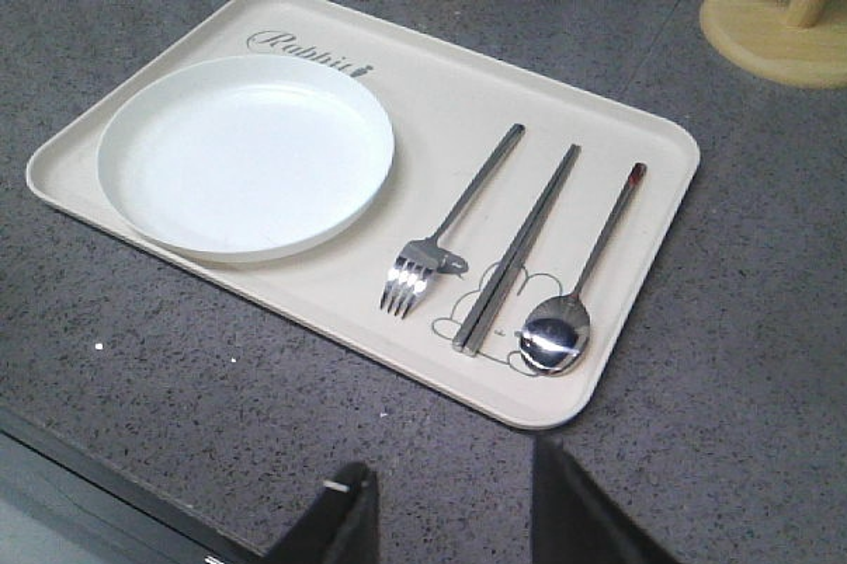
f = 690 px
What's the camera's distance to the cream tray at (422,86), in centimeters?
51.2 cm

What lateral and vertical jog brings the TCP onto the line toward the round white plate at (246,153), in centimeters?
13.7 cm to the left; 1.3 cm up

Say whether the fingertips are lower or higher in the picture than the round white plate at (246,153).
lower

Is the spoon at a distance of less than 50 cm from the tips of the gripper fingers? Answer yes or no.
yes

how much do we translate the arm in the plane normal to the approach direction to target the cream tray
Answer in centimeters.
2.3 cm to the left; 5.3 cm up

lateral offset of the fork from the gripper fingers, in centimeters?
2.0 cm to the left

